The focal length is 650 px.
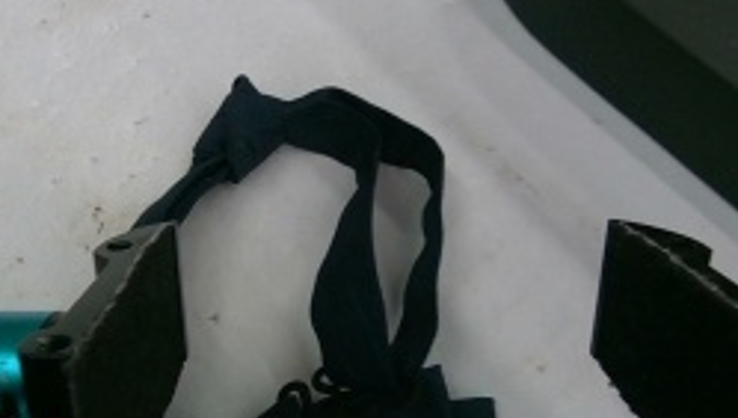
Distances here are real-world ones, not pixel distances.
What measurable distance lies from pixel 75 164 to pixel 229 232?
0.151 feet

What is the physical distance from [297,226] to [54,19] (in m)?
0.097

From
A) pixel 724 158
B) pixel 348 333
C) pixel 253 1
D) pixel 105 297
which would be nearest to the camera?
pixel 105 297

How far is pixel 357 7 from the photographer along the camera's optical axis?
0.605ft

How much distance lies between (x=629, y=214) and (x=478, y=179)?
0.037 m

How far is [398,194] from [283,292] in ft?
0.123

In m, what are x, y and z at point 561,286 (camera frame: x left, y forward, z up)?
(-0.044, 0.152, -0.018)

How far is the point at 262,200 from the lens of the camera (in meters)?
0.159

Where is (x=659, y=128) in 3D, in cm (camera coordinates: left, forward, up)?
(-7.1, 16.4, 1.9)

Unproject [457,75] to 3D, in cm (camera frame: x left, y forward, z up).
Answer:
(-2.3, 17.5, 3.5)

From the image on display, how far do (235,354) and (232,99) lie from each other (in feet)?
0.201

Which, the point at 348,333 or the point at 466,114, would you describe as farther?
the point at 466,114

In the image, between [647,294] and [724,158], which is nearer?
[647,294]

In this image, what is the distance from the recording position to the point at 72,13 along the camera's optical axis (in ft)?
0.600

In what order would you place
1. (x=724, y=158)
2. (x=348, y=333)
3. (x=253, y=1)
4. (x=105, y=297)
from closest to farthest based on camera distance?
(x=105, y=297) < (x=348, y=333) < (x=724, y=158) < (x=253, y=1)

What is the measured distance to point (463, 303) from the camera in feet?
0.490

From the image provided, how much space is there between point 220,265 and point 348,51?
69mm

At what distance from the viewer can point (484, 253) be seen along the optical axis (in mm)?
155

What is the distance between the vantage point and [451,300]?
0.149 metres

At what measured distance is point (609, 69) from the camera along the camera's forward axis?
0.165 metres

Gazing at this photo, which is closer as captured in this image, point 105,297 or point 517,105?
point 105,297

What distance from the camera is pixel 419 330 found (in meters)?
0.143

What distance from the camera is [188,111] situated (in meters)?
0.170
